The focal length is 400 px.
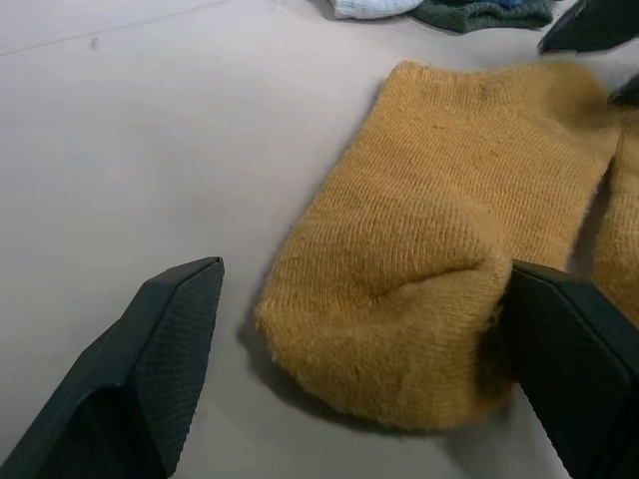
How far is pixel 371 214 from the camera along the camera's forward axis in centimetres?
10.3

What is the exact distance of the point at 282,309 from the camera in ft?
0.305

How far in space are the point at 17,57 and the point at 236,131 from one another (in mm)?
125

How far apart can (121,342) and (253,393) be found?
0.032m

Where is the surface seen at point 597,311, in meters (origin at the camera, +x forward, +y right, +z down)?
(0.067, 0.047, 0.012)

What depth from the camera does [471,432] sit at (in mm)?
82

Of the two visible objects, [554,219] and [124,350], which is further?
[554,219]

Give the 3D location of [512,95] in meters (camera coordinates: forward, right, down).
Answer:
(0.155, 0.076, -0.059)

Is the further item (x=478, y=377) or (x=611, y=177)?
(x=611, y=177)

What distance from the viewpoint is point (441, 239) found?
0.091 meters

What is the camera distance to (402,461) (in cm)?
7.7

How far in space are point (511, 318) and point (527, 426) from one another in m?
0.024

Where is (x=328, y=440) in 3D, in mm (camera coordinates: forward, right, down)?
(79, 1, 40)

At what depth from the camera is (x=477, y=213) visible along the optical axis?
104mm

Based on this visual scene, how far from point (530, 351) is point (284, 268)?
57 mm

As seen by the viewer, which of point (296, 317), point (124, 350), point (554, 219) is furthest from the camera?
point (554, 219)

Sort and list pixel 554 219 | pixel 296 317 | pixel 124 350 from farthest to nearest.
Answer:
1. pixel 554 219
2. pixel 296 317
3. pixel 124 350

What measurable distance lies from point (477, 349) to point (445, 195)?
4.3cm

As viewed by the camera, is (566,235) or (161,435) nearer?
(161,435)

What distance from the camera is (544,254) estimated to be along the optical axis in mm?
106

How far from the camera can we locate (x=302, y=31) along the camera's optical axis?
0.215 metres

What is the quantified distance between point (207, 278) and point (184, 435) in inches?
1.28

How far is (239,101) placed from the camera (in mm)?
166
